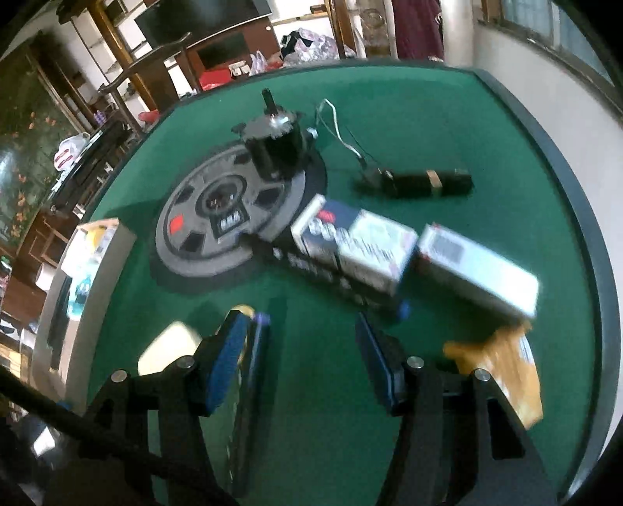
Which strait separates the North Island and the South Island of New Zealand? Cook Strait separates the North Island and the South Island of New Zealand.
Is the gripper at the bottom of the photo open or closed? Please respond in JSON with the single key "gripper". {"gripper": "open"}
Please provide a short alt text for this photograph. A robotic gripper reaches over a green tabletop holding small boxes, a round grey and black device and several dark, slender objects.
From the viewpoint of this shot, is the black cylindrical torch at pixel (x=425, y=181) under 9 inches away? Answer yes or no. yes
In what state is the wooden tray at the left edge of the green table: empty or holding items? Holding items
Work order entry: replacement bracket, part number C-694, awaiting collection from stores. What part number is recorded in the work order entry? C-694
